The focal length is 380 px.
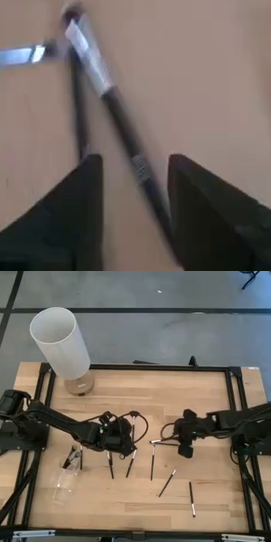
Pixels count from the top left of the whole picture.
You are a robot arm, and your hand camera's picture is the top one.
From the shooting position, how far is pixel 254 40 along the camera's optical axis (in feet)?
0.635

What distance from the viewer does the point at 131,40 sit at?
18.9cm

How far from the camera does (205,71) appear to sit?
188mm

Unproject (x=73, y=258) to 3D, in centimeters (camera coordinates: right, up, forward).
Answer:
(-1.0, -2.0, 6.2)

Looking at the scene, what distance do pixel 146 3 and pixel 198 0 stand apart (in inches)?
1.04

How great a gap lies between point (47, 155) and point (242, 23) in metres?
0.117

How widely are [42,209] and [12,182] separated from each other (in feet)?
0.347

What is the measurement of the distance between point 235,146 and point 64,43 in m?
0.096

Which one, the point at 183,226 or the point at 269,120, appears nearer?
the point at 183,226

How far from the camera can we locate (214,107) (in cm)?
18.5

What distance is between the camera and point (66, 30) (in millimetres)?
187

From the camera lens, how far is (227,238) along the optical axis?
0.239 feet

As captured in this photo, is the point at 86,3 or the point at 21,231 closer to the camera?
the point at 21,231

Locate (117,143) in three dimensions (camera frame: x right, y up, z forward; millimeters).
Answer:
(-9, -4, 177)

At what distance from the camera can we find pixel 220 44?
0.629 ft

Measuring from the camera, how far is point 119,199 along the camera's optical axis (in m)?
0.172

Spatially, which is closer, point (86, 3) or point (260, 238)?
point (260, 238)

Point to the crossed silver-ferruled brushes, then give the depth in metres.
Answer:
(101, 83), 0.183 metres
